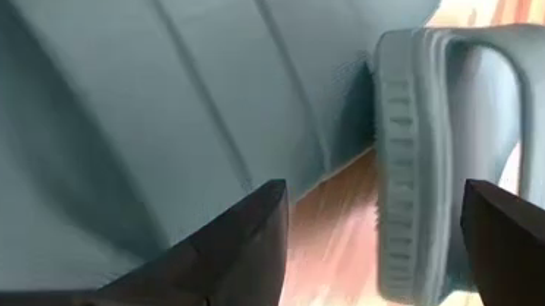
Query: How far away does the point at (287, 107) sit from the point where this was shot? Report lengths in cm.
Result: Around 12.7 cm.
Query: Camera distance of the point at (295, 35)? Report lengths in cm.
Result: Around 12.5 cm.
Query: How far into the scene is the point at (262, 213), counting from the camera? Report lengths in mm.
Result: Around 86 mm.
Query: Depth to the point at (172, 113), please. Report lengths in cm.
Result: Around 11.4 cm.
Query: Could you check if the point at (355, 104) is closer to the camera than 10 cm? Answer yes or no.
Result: No.
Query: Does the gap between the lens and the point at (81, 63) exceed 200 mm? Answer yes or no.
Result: No.
